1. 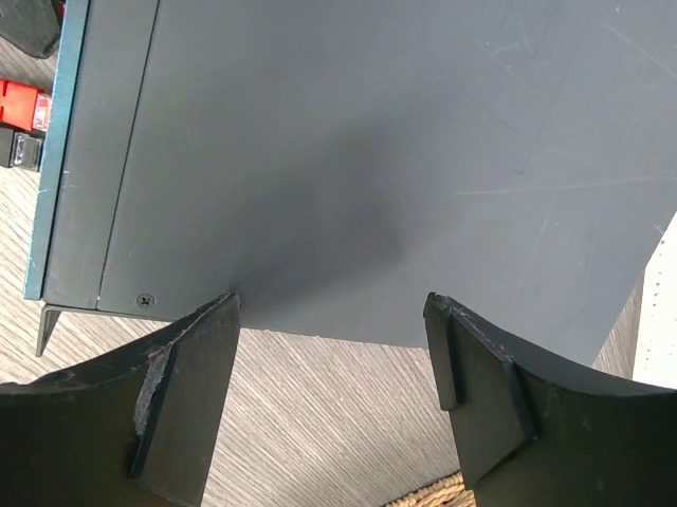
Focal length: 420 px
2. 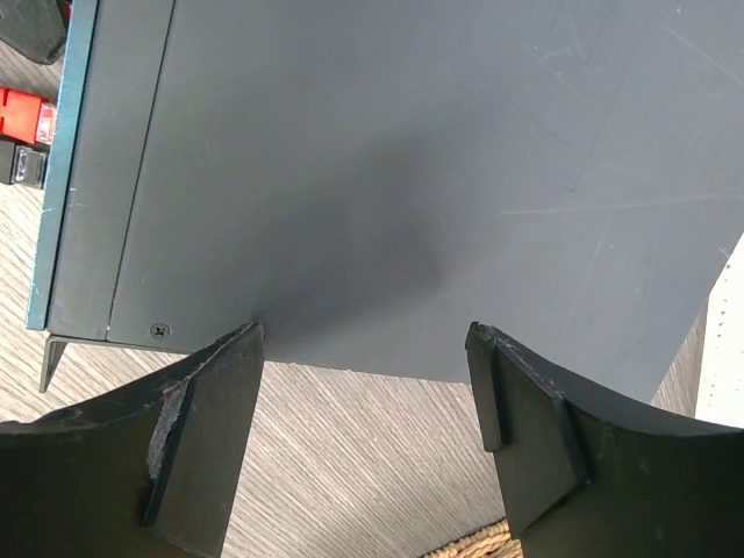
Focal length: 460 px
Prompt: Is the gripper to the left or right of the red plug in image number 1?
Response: right

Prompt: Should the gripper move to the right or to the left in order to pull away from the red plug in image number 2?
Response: right

